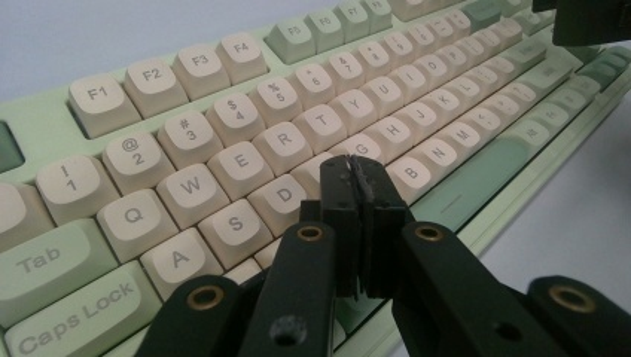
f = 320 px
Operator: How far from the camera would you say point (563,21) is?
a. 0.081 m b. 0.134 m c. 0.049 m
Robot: b
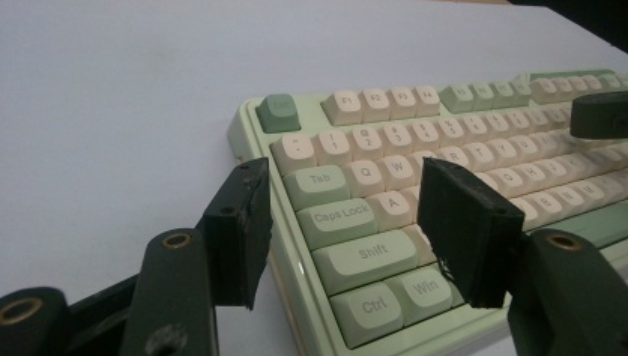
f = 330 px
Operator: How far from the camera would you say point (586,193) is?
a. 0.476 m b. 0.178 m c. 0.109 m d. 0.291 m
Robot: b
